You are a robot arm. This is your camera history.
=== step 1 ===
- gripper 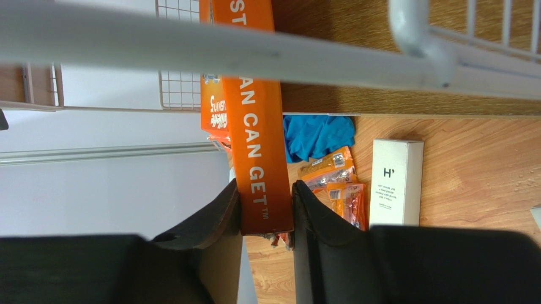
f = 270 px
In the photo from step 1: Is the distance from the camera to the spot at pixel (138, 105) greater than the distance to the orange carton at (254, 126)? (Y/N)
Y

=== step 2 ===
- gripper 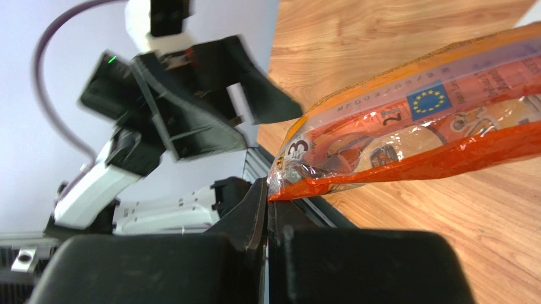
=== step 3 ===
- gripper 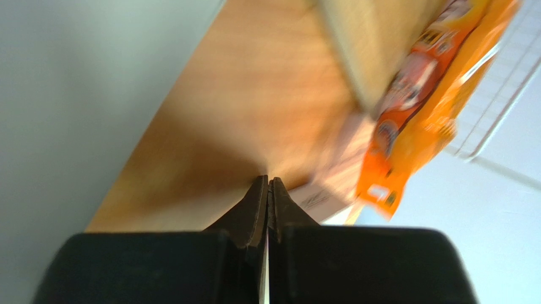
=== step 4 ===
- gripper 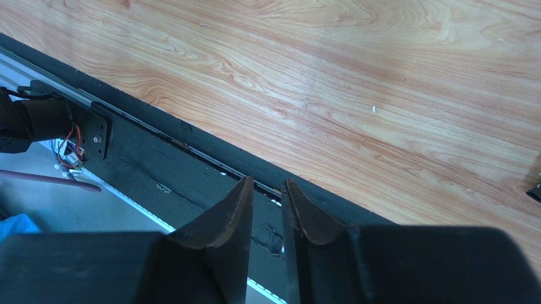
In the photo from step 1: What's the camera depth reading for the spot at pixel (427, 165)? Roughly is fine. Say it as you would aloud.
thirty-six centimetres

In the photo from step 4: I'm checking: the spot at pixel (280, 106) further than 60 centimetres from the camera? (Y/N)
N

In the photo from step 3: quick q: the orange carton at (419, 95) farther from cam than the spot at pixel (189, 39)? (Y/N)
Y

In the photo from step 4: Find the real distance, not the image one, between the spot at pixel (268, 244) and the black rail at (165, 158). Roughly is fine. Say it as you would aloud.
eighteen centimetres

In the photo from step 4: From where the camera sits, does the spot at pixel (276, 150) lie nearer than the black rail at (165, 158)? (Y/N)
Y

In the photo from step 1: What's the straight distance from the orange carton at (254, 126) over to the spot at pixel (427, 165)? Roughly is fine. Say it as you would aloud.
thirty-three centimetres

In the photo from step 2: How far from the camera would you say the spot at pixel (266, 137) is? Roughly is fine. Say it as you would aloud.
seventy-four centimetres

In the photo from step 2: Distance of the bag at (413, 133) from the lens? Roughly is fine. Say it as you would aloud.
ten centimetres

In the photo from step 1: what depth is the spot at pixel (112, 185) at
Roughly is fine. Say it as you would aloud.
ninety centimetres

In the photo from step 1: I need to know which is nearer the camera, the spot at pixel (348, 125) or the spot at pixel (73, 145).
the spot at pixel (348, 125)

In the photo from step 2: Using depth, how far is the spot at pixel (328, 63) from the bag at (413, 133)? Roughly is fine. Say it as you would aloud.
forty-two centimetres

